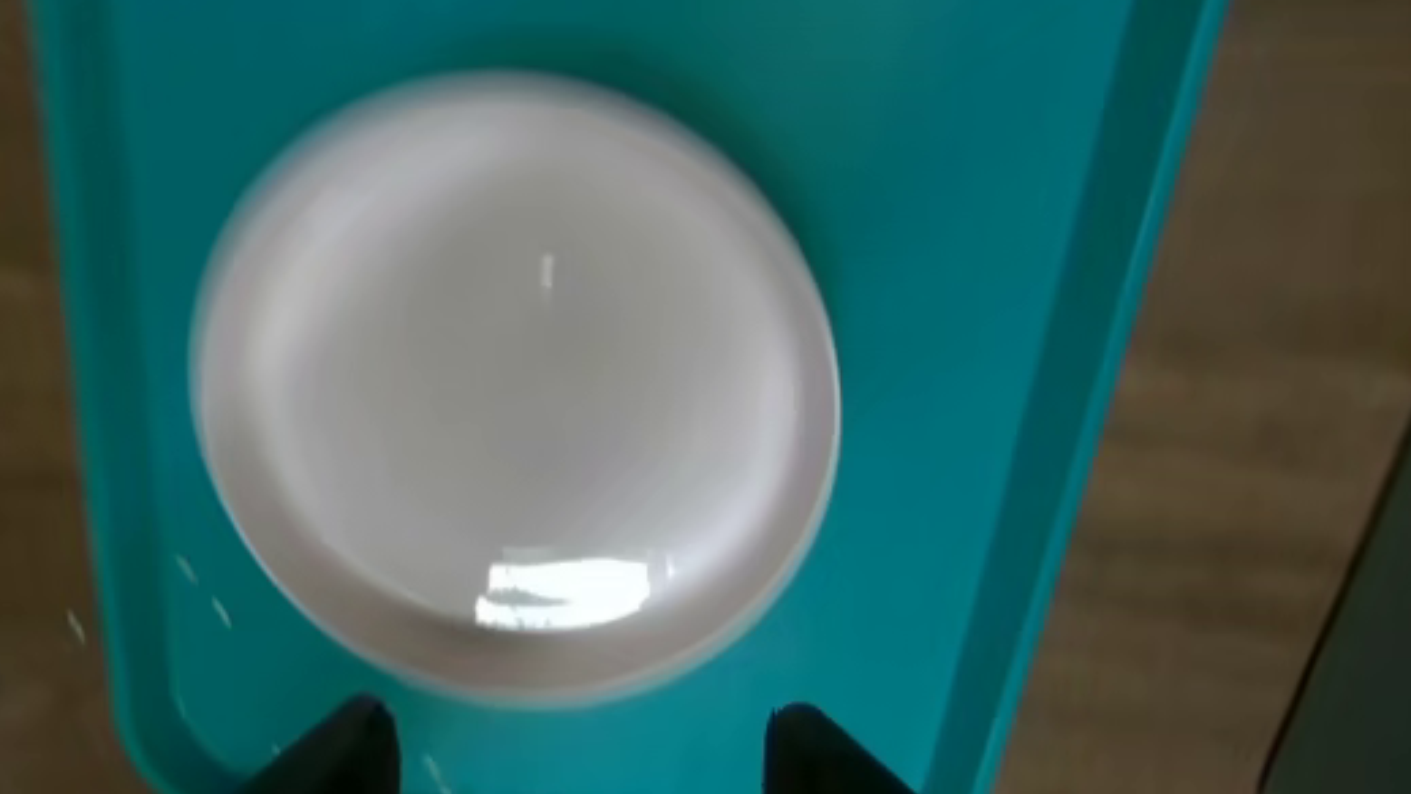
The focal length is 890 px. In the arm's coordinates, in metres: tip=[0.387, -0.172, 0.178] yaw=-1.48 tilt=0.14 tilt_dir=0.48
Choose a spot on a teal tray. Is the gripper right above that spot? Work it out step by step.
Teal tray: at (942, 82)
Where the gripper would land: (616, 357)
Gap right in the image ≈ 0.084 m
Gap up in the image ≈ 0.076 m
Image right, in the arm's axes = (cos(yaw), sin(yaw)) = (cos(-1.48), sin(-1.48)) = (0.091, -0.996)
Image up, in the arm's axes = (-sin(yaw), cos(yaw)) = (0.996, 0.091)
Move = gap right × image right + gap up × image up = 0.084 × (0.091, -0.996) + 0.076 × (0.996, 0.091) = (0.083, -0.077) m
Target = tip + move = (0.387, -0.172) + (0.083, -0.077) = (0.470, -0.249) m
Length of the move = √(0.083² + (-0.077)²) = 0.113 m
Lined up (within 0.02 m)? 0.113 ≥ 0.02, so no
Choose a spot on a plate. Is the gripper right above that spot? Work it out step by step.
Plate: at (517, 398)
Where the gripper would land: (616, 357)
Gap right in the image ≈ -0.029 m
Gap up in the image ≈ -0.013 m
Image right, in the arm's axes = (cos(yaw), sin(yaw)) = (cos(-1.48), sin(-1.48)) = (0.091, -0.996)
Image up, in the arm's axes = (-sin(yaw), cos(yaw)) = (0.996, 0.091)
Move = gap right × image right + gap up × image up = -0.029 × (0.091, -0.996) + (-0.013) × (0.996, 0.091) = (-0.016, 0.028) m
Target = tip + move = (0.387, -0.172) + (-0.016, 0.028) = (0.371, -0.144) m
Length of the move = √((-0.016)² + 0.028²) = 0.032 m
Lined up (within 0.02 m)? 0.032 ≥ 0.02, so no
